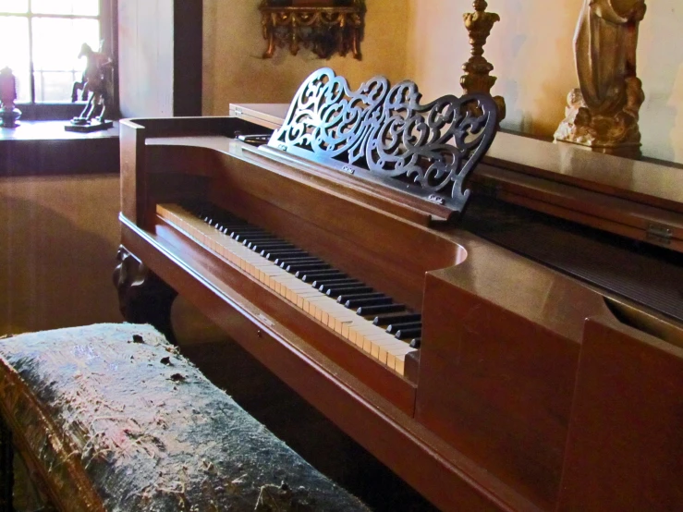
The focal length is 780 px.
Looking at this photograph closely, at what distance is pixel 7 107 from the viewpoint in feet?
10.9

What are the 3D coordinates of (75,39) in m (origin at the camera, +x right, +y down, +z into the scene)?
(-1.20, -0.98, 3.53)

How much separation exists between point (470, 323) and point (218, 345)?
2.08m

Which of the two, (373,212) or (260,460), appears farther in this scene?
(373,212)

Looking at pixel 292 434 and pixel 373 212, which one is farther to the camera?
pixel 292 434

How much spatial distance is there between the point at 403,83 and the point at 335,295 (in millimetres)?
504

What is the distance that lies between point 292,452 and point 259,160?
3.41 feet

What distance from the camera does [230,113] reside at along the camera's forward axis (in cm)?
272

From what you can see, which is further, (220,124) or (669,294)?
(220,124)

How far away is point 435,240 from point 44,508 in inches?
39.0

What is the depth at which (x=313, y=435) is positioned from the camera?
7.74 ft

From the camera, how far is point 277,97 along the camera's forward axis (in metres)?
3.44

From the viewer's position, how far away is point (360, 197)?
5.60ft

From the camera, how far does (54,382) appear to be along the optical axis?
1.59 metres

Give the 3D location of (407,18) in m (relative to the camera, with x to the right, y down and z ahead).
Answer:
(0.28, -1.03, 3.39)

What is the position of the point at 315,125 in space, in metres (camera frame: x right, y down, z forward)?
(-0.07, -0.34, 2.03)

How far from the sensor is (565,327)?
3.33ft

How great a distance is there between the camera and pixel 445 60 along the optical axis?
125 inches

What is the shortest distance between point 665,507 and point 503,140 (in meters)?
1.47

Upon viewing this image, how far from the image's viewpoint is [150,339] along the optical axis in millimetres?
1838

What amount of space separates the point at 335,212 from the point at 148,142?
1011mm

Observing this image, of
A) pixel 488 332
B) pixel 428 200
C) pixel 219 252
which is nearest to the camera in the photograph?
pixel 488 332

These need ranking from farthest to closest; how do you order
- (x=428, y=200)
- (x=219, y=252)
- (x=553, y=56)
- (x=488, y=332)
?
(x=553, y=56) → (x=219, y=252) → (x=428, y=200) → (x=488, y=332)
